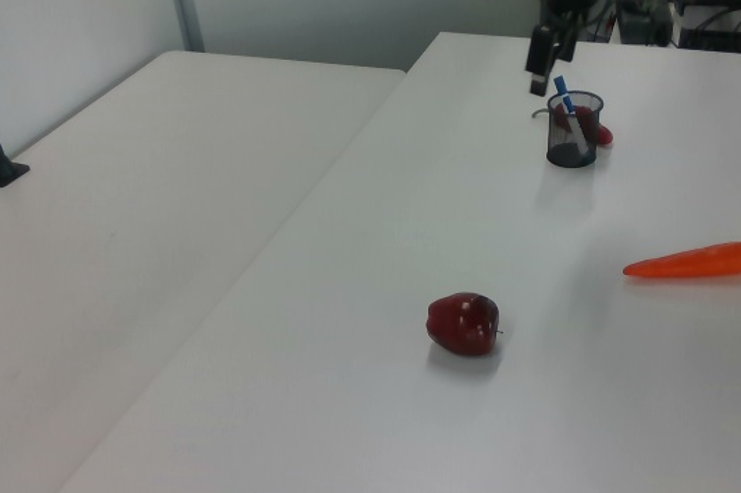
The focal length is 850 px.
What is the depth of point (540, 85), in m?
1.069
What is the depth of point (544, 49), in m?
1.015
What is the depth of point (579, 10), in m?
1.007
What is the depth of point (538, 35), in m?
1.010
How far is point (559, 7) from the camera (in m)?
1.007
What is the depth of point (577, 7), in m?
1.004
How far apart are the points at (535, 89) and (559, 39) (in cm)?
6.8
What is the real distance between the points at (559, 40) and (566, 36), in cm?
1.3
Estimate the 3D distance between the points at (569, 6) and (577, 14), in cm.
5.3
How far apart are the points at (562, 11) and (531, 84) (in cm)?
10.1
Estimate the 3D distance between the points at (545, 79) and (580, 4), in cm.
10.4
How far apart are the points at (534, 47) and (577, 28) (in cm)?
10.2
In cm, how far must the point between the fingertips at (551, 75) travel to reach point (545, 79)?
5.5
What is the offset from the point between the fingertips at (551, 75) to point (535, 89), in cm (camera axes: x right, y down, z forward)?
-2.7, 2.7, -4.1
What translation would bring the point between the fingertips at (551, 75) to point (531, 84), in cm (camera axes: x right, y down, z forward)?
-3.3, 2.0, -4.4
